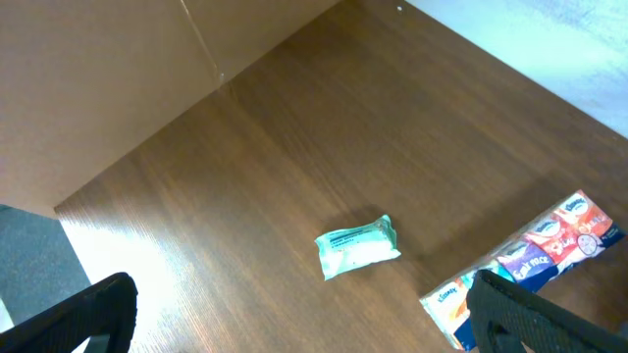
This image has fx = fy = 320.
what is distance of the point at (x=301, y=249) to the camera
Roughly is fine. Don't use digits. twenty inches
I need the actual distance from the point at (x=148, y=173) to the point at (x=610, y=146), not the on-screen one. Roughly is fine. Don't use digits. thirty-one inches
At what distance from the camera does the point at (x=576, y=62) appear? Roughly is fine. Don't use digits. twenty inches
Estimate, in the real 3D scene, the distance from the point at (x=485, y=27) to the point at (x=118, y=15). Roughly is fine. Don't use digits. twenty-four inches
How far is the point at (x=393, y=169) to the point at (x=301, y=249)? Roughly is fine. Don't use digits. eight inches
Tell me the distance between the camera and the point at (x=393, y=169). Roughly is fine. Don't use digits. twenty-one inches
